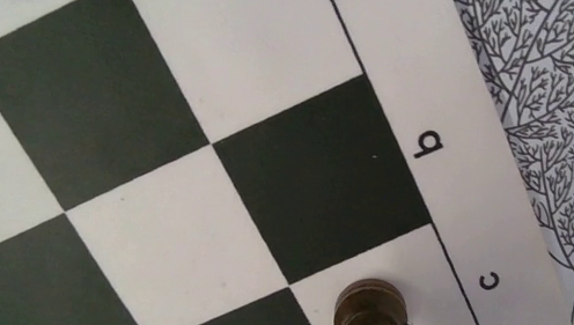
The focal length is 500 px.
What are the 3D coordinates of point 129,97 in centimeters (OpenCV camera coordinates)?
(-3.3, -1.3, 11.3)

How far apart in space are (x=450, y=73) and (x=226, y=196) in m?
0.06

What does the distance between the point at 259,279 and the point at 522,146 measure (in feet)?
0.22

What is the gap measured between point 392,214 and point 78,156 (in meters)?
0.07

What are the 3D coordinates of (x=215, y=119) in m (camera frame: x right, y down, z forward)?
(-0.015, -0.009, 0.111)

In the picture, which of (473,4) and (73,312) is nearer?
(473,4)

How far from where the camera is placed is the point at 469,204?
108mm

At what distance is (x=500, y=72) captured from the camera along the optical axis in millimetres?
103

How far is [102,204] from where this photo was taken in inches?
4.65

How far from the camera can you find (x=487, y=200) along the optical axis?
4.23 inches

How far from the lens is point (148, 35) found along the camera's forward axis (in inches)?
4.31

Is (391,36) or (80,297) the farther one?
(80,297)

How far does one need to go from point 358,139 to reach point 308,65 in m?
0.02

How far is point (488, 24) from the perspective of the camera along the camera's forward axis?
0.333ft

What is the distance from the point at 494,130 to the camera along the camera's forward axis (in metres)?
0.10

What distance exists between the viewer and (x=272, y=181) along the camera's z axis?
0.369 ft

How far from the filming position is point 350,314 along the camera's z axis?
0.355 feet

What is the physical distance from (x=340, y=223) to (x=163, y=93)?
0.155ft

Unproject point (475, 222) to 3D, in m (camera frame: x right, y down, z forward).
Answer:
(0.043, 0.014, 0.109)

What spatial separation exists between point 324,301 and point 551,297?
55mm
